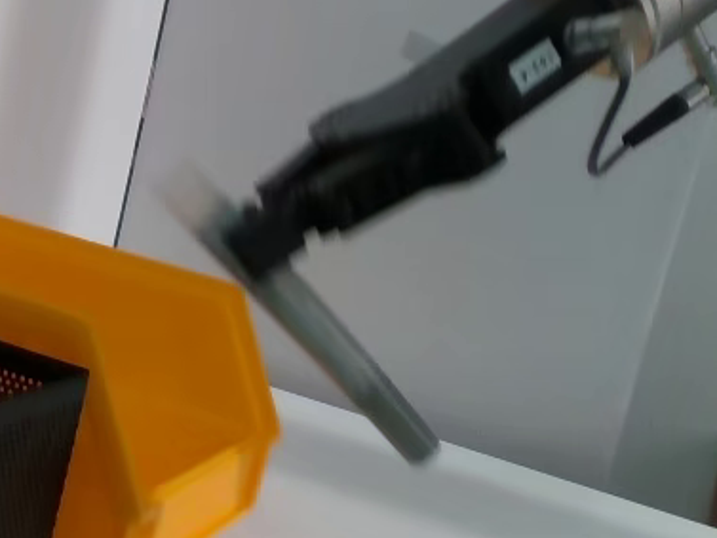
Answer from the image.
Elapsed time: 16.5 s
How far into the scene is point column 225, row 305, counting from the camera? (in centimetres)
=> 52.6 cm
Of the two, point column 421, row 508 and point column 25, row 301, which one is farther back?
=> point column 421, row 508
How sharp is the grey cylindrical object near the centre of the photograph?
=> The cylindrical object appears blurred, particularly at its upper end.
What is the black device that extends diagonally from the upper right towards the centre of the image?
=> It is a robotic gripper, which is holding a grey cylindrical object.
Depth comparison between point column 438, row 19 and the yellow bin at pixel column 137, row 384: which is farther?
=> point column 438, row 19
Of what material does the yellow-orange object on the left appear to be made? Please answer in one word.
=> Plastic
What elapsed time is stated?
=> 16.5 seconds
